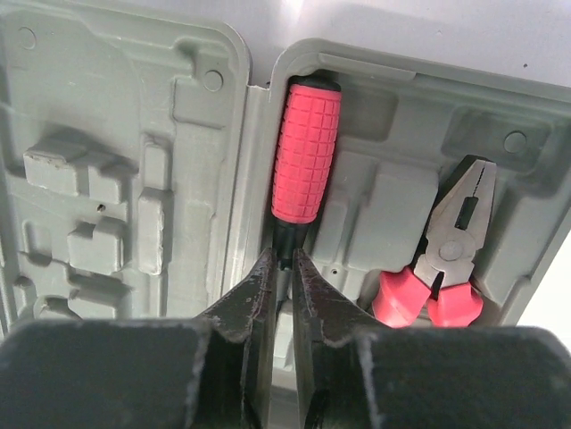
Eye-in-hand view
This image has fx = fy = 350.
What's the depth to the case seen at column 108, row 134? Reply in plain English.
The camera is 0.16 m from the case seen at column 108, row 134.

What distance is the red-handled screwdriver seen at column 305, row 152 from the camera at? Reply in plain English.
It's 0.12 m away.

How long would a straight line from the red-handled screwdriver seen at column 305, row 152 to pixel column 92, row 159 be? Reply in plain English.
~0.10 m

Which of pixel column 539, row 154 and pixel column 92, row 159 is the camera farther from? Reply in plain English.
I'd go with pixel column 92, row 159.

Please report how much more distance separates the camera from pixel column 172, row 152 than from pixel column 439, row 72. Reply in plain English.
About 0.04 m further away.

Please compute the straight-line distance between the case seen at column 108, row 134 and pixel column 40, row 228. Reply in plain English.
About 0.07 m apart.

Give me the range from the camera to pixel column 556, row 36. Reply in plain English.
About 0.13 m from the camera.

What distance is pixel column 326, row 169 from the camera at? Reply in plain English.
Roughly 0.13 m.

